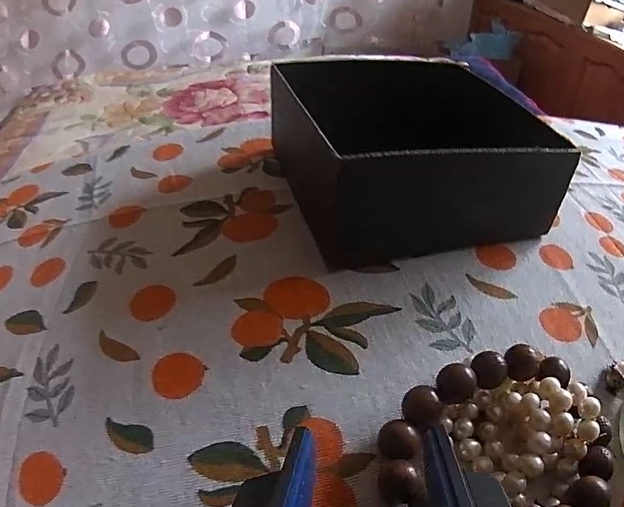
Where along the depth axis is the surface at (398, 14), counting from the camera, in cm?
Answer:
About 192.9 centimetres.
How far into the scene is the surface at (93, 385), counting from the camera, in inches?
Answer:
6.1 inches or so.
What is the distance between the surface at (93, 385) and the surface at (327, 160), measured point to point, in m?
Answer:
It comes to 0.126 metres.
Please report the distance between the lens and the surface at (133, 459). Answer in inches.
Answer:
Somewhere near 5.2 inches.
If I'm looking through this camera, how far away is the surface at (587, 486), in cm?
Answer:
It's 10.4 centimetres away.
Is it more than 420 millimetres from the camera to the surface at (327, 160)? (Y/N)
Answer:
N
